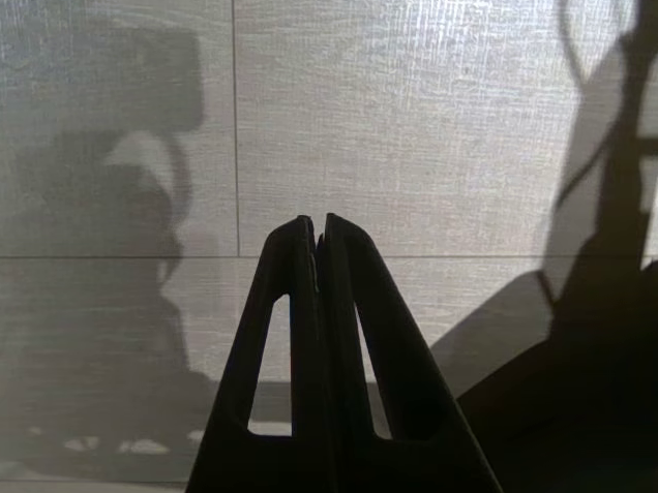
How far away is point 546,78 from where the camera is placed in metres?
0.43

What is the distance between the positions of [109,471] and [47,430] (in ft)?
0.20

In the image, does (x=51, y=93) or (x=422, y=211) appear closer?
(x=51, y=93)

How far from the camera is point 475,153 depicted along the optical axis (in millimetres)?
441

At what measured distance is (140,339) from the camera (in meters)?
0.47

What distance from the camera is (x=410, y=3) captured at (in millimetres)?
403

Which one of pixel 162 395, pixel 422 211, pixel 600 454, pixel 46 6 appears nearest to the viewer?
pixel 46 6

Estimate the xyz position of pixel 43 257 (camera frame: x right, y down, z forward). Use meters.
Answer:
(-0.195, 0.007, 0.445)

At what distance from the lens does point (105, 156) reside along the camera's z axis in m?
0.42

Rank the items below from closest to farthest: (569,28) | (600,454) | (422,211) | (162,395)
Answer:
(569,28)
(422,211)
(162,395)
(600,454)

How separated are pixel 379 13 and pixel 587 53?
5.00 inches

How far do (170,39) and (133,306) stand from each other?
183 mm

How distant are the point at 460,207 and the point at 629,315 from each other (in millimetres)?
150

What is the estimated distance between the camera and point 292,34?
404 millimetres

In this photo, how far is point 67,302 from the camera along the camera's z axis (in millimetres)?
459

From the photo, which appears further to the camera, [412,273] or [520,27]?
[412,273]

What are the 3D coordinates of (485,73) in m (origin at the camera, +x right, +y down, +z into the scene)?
(0.094, -0.105, 0.422)

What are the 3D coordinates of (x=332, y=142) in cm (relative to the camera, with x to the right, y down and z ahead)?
(0.1, -6.6, 43.1)

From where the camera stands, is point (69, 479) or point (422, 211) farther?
point (69, 479)

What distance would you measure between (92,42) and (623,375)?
0.43 m

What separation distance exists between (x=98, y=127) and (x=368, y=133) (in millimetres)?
170

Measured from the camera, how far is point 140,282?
0.46m

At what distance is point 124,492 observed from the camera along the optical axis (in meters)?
0.53
